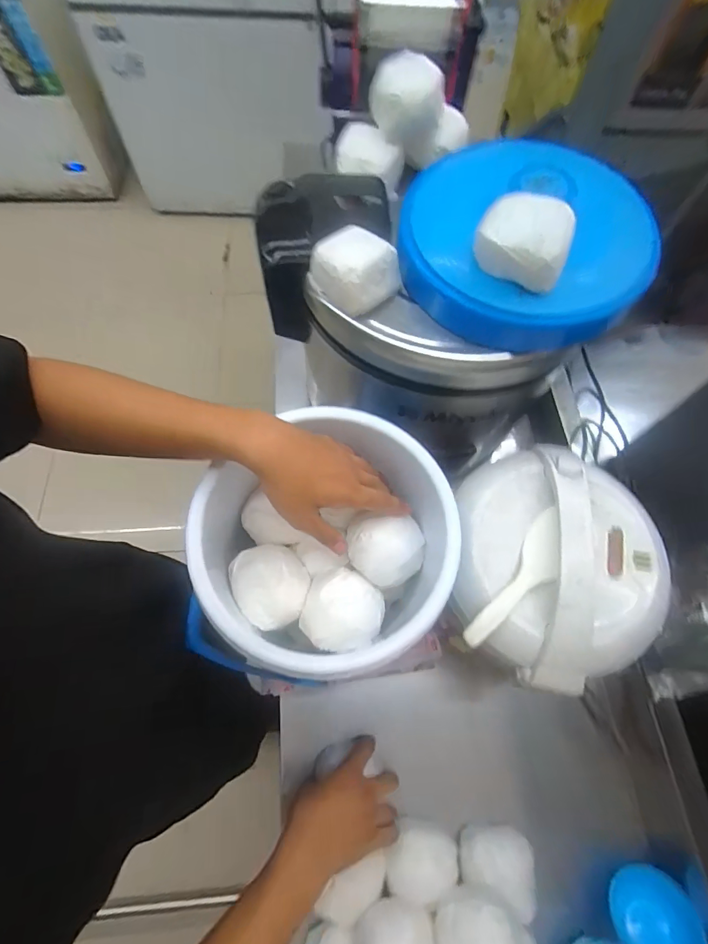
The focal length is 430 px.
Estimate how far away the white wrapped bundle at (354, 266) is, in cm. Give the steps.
Opposite edges: (320, 240), (386, 300)
True size ≈ 9.1 cm
Apparent size = √((386 − 320)² + (300 − 240)²) = 89 px
Distance from the camera = focal length × true size ÷ apparent size = 430 × 9.1 ÷ 89 = 44.0 cm
